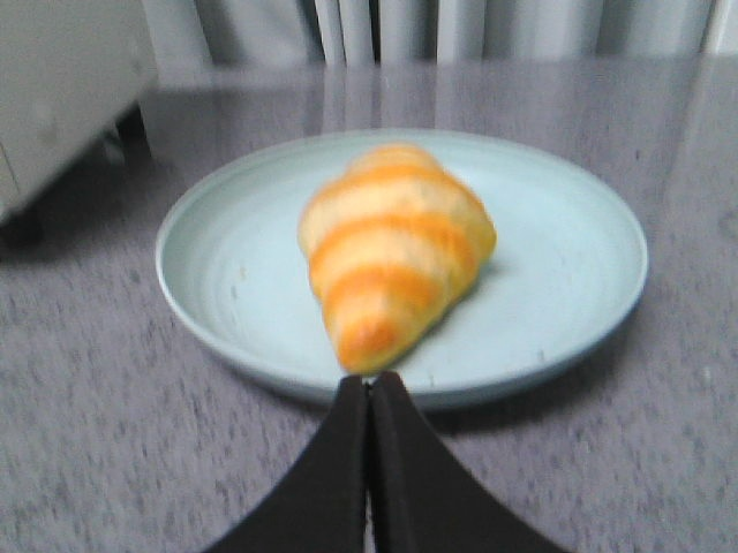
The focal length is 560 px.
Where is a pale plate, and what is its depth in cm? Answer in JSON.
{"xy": [562, 281], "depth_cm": 24.5}
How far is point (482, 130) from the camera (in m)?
0.41
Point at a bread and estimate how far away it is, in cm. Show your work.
Pixel: (396, 236)
Edges: (322, 310), (455, 179)
Size in the image = sqrt((455 - 322)**2 + (310 - 179)**2) = 187 px
Real size ~ 7.6 cm
Depth = focal length * real size / size in the image = 560 * 7.6 / 187 = 22.8 cm
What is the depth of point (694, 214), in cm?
29.7
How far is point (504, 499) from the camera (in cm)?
16.3
